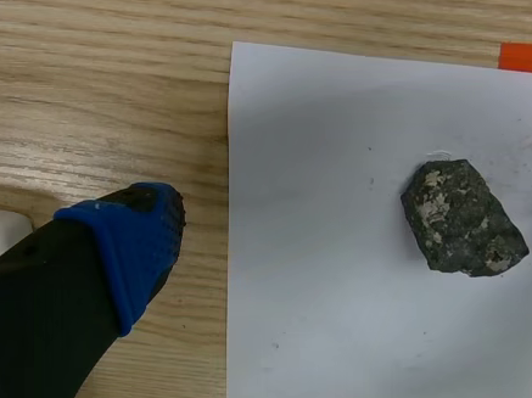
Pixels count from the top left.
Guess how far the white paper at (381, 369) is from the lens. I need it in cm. 14.4 centimeters
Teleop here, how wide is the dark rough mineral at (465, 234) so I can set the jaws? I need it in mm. 21 millimeters
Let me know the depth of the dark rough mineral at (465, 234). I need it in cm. 10.4 centimeters
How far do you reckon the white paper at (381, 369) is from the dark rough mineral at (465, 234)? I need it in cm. 6.1 centimeters
